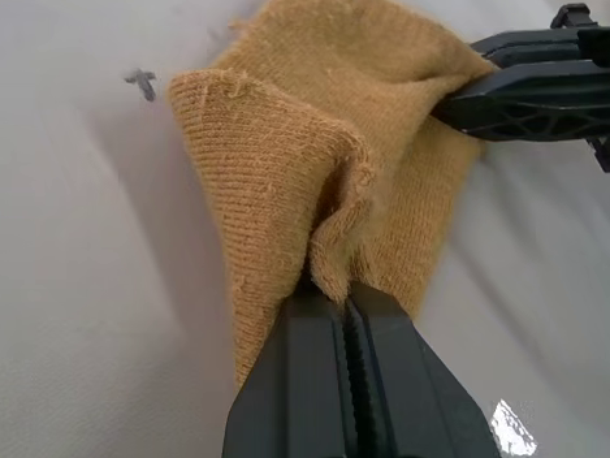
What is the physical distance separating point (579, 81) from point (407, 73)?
2.08 inches

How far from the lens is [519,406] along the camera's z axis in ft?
0.43

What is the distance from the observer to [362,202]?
9.3 cm

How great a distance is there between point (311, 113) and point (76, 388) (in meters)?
0.06

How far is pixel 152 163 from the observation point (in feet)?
0.34

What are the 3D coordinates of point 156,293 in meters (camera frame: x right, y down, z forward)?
(-0.027, 0.012, 0.091)

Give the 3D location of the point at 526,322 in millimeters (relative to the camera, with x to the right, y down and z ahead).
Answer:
(65, 28, 152)

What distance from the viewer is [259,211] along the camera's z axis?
3.56 inches

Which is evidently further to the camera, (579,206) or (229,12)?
(579,206)

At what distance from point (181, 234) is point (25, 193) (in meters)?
0.03

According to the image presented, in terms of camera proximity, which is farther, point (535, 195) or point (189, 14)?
point (535, 195)

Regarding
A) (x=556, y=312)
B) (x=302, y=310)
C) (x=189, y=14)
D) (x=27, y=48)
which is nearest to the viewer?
(x=302, y=310)

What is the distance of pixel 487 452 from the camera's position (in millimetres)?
60

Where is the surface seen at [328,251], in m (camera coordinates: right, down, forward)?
(0.004, 0.004, 0.091)

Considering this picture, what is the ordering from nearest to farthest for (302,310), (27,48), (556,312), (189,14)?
(302,310) → (27,48) → (189,14) → (556,312)

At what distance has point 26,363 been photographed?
7.5cm

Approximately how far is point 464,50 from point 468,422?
13.5cm

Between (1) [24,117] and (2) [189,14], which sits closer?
(1) [24,117]

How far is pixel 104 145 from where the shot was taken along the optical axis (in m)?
0.10

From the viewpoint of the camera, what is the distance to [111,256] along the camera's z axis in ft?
0.30

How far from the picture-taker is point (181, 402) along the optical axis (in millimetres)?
84

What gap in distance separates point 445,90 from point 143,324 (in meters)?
0.12
